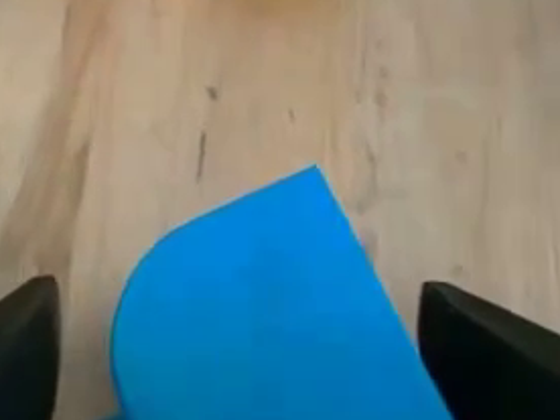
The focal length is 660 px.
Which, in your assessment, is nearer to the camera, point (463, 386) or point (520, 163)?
point (463, 386)

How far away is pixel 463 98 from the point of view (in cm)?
12.7

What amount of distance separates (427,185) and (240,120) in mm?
35

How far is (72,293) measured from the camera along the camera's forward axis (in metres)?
0.102

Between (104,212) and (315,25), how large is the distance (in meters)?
0.053

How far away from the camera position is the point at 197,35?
0.119 metres

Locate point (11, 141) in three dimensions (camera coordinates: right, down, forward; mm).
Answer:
(-46, -12, 107)

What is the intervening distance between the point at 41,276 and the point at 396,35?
0.079 meters

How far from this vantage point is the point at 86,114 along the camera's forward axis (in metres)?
0.111

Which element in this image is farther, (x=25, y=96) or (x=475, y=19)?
(x=475, y=19)

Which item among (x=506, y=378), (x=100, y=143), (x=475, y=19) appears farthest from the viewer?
(x=475, y=19)

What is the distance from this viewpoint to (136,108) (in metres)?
0.113

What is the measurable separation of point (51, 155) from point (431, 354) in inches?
2.80

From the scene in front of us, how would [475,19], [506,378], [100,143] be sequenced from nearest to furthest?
[506,378], [100,143], [475,19]

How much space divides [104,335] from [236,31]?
0.060 meters

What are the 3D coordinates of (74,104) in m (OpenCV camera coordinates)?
(-0.036, -0.019, 0.111)

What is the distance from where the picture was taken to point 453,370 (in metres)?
0.103

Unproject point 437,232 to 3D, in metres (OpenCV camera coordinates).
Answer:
(0.027, 0.004, 0.118)

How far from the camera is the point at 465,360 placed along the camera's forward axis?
0.099 metres

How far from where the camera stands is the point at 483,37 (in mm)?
131

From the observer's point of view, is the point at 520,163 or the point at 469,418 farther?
the point at 520,163

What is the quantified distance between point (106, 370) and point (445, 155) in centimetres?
7.0

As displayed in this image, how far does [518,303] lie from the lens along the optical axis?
4.63 inches
